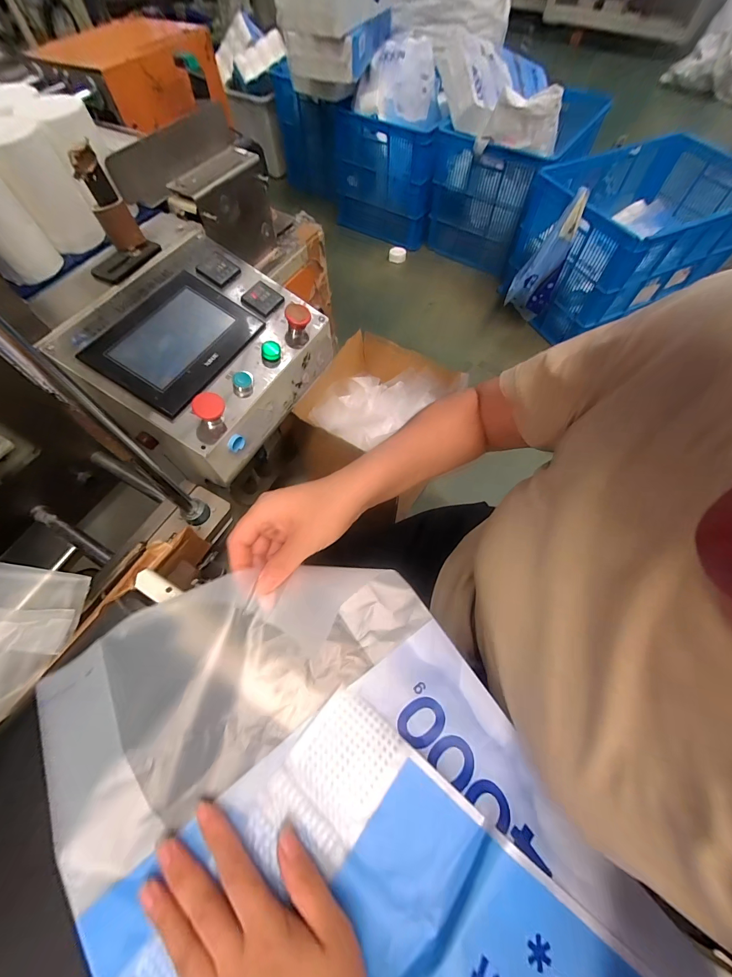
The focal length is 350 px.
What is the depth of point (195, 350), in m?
0.484
